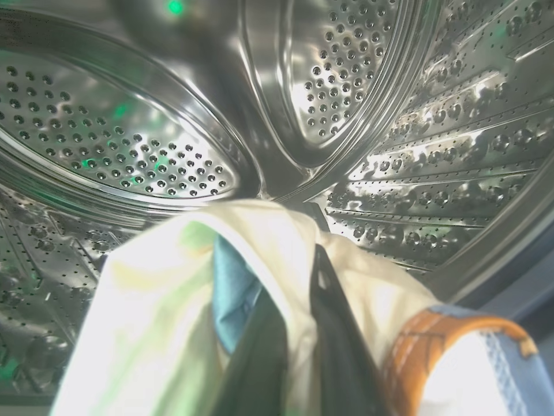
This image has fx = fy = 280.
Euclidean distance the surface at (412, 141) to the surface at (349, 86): 10 centimetres
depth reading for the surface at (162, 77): 30 centimetres
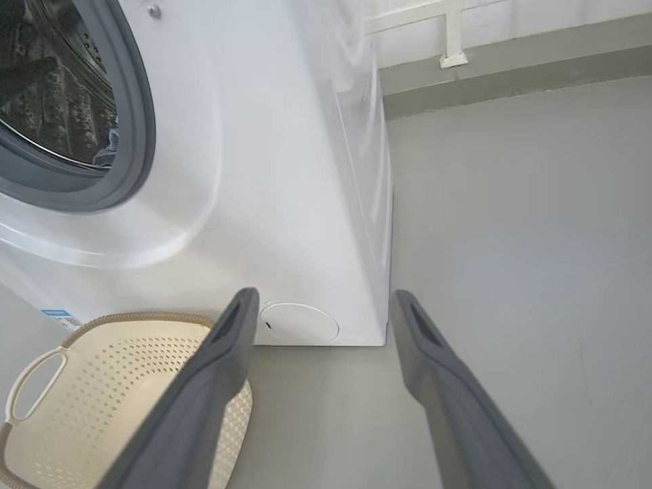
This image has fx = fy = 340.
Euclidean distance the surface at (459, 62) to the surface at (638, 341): 79 centimetres
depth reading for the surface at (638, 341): 39 centimetres
